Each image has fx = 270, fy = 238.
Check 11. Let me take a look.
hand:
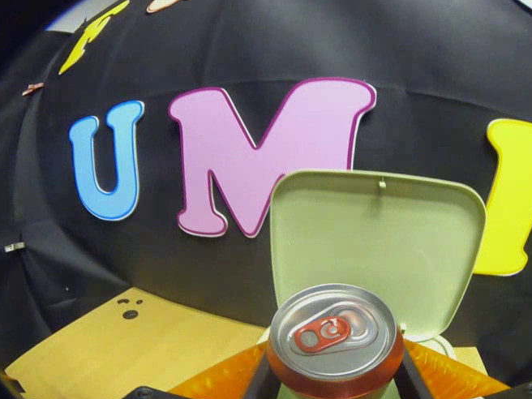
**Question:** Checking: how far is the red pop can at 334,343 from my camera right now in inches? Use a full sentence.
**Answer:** The estimated depth of the red pop can at 334,343 from the camera is 3.2 in.

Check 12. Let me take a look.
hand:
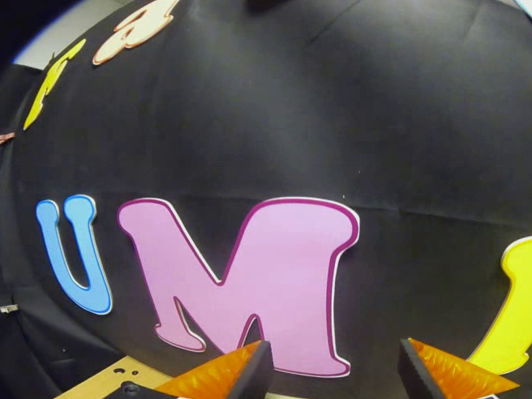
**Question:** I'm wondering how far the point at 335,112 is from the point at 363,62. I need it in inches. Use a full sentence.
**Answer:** The vector from the point at 363,62 to the point at 335,112 has a length of 2.7 in.

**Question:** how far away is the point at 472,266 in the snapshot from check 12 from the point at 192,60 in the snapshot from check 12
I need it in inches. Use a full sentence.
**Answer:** The point at 192,60 in the snapshot from check 12 and the point at 472,266 in the snapshot from check 12 sit about 17.0 in from each other.

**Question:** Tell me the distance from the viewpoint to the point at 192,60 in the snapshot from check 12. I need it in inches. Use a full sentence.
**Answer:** The z-distance from the camera to the point at 192,60 in the snapshot from check 12 is 11.3 in.

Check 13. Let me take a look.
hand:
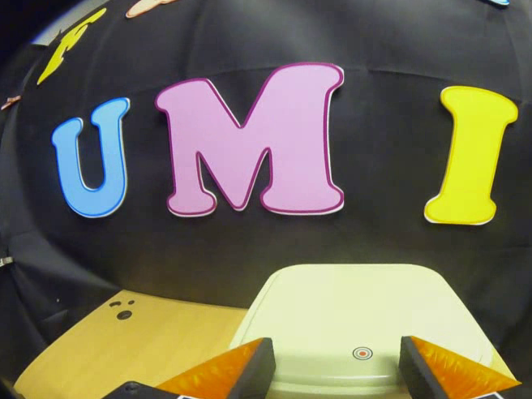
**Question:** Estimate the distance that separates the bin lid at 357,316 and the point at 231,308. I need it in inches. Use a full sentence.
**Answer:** In the real scene, the bin lid at 357,316 and the point at 231,308 are separated by 21.5 in, point to point.

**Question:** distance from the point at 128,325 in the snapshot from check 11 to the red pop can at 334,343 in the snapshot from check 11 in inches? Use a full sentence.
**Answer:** The vector from the point at 128,325 in the snapshot from check 11 to the red pop can at 334,343 in the snapshot from check 11 has a length of 30.4 in.

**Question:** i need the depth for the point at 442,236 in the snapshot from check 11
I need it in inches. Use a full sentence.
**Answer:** The point at 442,236 in the snapshot from check 11 has a depth from the camera of 6.8 in.

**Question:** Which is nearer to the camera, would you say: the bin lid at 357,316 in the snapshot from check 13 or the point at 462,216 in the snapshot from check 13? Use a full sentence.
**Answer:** Depth-wise, of the bin lid at 357,316 in the snapshot from check 13 and the point at 462,216 in the snapshot from check 13, the nearer is the bin lid at 357,316 in the snapshot from check 13.

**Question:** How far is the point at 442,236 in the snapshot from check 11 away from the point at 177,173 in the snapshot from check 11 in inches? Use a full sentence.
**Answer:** The distance from the point at 442,236 in the snapshot from check 11 to the point at 177,173 in the snapshot from check 11 is 17.2 in.

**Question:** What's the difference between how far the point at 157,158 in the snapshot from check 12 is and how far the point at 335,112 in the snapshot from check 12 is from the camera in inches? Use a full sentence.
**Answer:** The distance from the camera to the point at 157,158 in the snapshot from check 12 minus the distance to the point at 335,112 in the snapshot from check 12 comes out to 3.5 in.

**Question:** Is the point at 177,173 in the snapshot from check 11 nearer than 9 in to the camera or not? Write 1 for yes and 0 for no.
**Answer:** 0

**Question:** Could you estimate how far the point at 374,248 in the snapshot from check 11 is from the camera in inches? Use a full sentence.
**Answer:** The point at 374,248 in the snapshot from check 11 lies at roughly 7.9 in from the camera.

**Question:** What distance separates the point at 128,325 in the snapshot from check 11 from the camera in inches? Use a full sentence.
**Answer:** Looking through the camera, the point at 128,325 in the snapshot from check 11 is about 23.9 in away.

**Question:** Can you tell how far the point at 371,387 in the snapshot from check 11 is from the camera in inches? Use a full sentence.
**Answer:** The estimated depth of the point at 371,387 in the snapshot from check 11 from the camera is 2.7 in.

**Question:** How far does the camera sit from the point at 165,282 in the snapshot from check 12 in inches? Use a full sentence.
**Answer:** The camera's distance to the point at 165,282 in the snapshot from check 12 comes out to 13.8 in.

